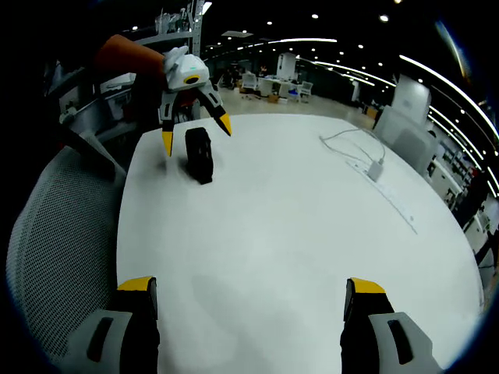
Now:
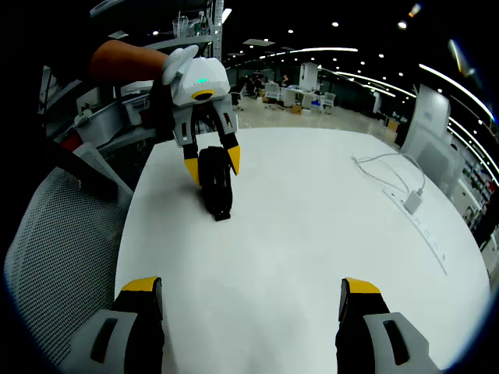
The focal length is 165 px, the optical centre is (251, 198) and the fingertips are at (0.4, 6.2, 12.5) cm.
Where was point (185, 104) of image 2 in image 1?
[177, 88]
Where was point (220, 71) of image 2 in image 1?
[202, 62]
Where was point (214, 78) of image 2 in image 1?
[200, 66]
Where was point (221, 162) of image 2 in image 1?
[204, 137]
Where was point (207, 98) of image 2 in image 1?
[195, 82]
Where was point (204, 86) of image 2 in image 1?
[194, 72]
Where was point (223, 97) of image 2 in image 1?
[205, 83]
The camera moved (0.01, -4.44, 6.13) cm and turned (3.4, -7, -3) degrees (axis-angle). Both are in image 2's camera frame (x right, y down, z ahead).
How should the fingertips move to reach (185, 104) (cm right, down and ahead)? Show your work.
Same point in image 1: (177, 88)
Lens distortion: too large to triangulate
Depth ≈ 19.5 cm
Right of the camera ≈ -9.5 cm
Down from the camera ≈ -13.5 cm
From the fingertips = (right, down, depth) − fingertips = (-9.5, -13.5, 19.5) − (0.4, 6.2, 12.5) = (-9.9, -19.7, 7.0) cm
Between the fingers? no
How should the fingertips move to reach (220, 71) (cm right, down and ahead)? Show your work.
Same point in image 1: (202, 62)
Lens distortion: too large to triangulate
Depth ≈ 16.5 cm
Right of the camera ≈ -4.1 cm
Down from the camera ≈ -16.5 cm
From the fingertips = (right, down, depth) − fingertips = (-4.1, -16.5, 16.5) − (0.4, 6.2, 12.5) = (-4.5, -22.7, 4.0) cm
Between the fingers? no
